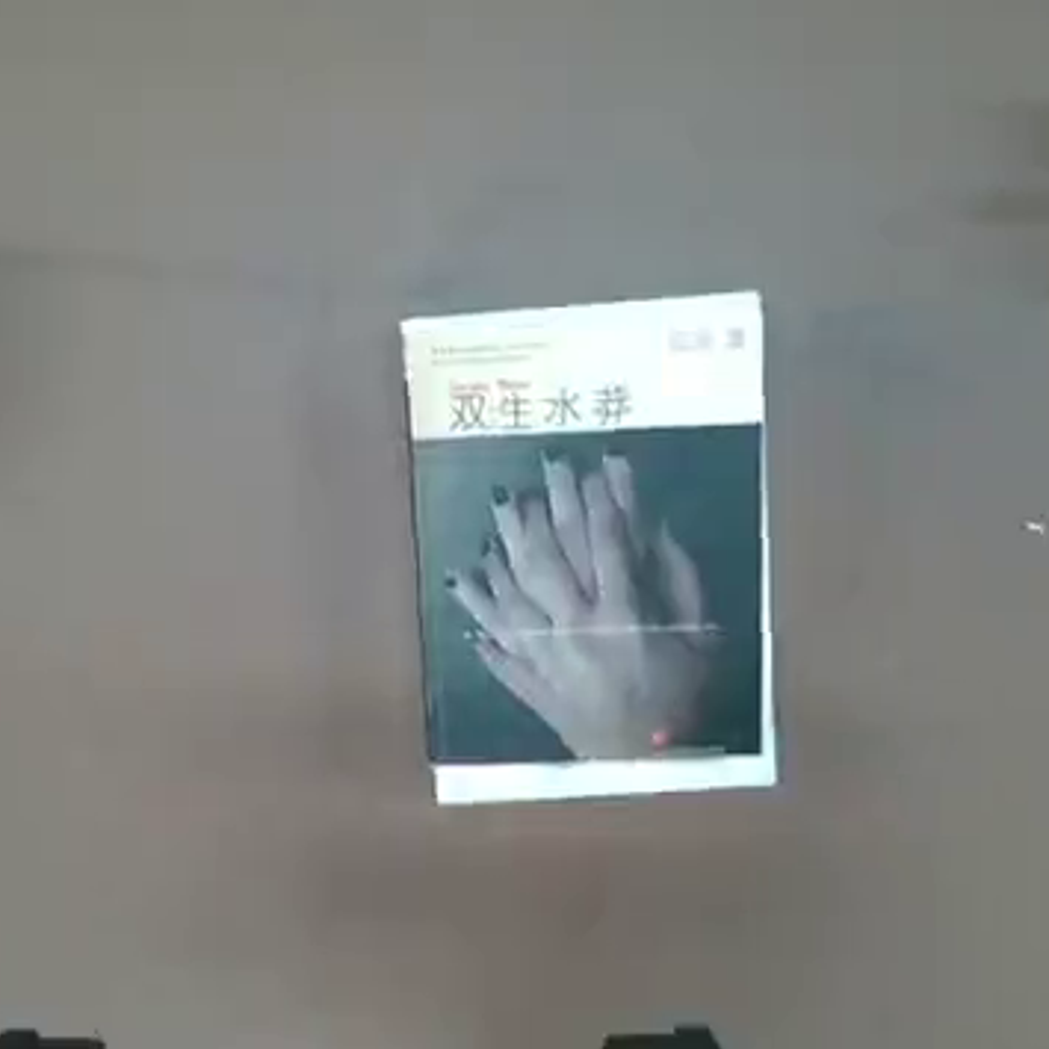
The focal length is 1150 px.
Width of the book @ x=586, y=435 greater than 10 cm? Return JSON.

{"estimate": true}

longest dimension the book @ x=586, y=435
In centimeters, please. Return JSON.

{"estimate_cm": 23.6}

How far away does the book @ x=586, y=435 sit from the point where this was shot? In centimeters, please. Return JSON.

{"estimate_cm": 54.5}

